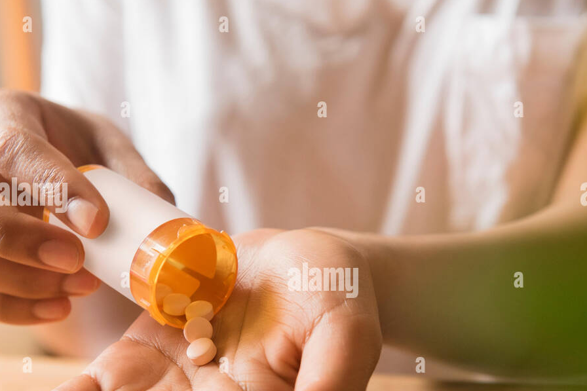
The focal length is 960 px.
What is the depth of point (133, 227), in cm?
30.4
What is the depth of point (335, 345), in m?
0.266
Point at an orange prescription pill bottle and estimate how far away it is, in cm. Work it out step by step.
Position in the image: (155, 249)
Endpoints: (46, 209), (228, 295)
Span in the image = sqrt((228 - 46)^2 + (295 - 209)^2) = 201 px
True span: about 6.5 cm
Depth = focal length * true span / span in the image = 960 * 6.5 / 201 = 31.0 cm
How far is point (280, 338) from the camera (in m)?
0.292
